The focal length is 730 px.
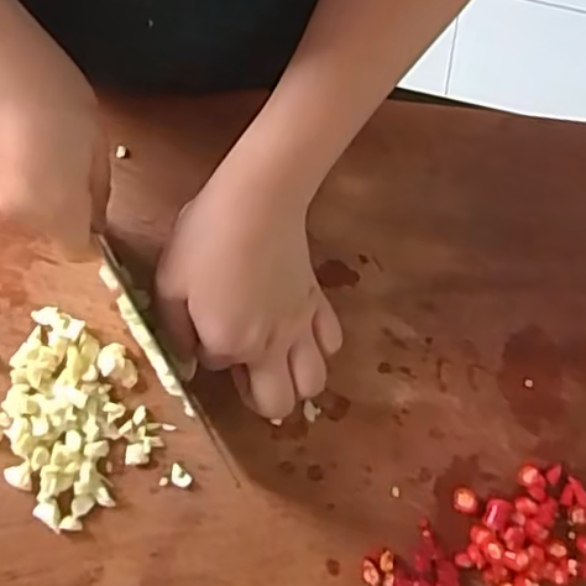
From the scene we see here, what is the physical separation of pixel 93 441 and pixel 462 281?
22.9 cm

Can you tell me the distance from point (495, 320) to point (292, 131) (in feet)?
0.59

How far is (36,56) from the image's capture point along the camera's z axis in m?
0.31

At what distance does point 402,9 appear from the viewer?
0.33m

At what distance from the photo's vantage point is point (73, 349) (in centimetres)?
41.0

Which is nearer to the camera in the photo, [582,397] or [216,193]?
[216,193]

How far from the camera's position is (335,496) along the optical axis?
43.1 cm

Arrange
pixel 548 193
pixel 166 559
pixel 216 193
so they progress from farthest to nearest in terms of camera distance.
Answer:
pixel 548 193 > pixel 166 559 > pixel 216 193

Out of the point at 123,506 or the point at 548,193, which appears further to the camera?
the point at 548,193

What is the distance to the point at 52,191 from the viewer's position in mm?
322

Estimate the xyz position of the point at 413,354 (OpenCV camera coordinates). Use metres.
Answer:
(0.068, 0.031, 0.441)

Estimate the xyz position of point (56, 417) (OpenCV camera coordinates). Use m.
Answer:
(-0.128, 0.064, 0.406)

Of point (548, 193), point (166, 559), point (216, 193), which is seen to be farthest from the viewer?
point (548, 193)

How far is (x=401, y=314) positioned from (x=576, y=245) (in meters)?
0.12

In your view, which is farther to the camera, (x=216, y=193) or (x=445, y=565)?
(x=445, y=565)

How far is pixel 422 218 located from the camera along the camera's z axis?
449 millimetres

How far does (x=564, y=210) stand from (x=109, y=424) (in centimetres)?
29.7

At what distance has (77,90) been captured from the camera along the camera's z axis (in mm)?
323

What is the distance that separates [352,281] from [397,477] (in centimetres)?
10.9

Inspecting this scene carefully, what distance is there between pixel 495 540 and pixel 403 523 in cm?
4.9

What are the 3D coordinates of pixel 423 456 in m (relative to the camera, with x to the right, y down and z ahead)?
(0.071, 0.086, 0.437)

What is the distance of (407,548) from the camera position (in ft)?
1.41

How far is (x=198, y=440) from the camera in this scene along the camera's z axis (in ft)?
1.39
